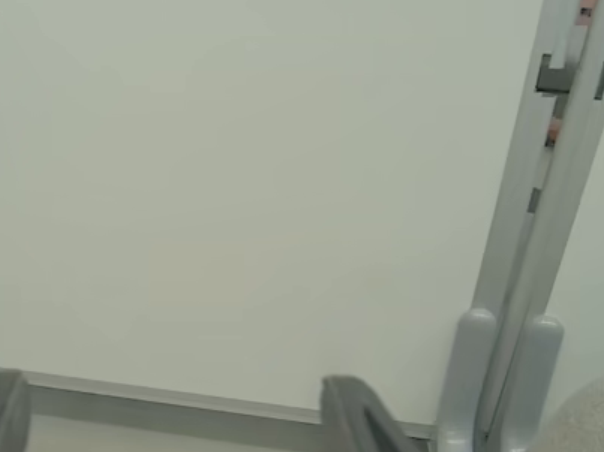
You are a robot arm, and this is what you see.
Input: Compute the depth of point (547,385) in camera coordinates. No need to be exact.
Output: 848 mm
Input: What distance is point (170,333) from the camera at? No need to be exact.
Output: 865 mm
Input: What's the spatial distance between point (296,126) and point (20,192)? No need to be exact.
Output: 318 mm
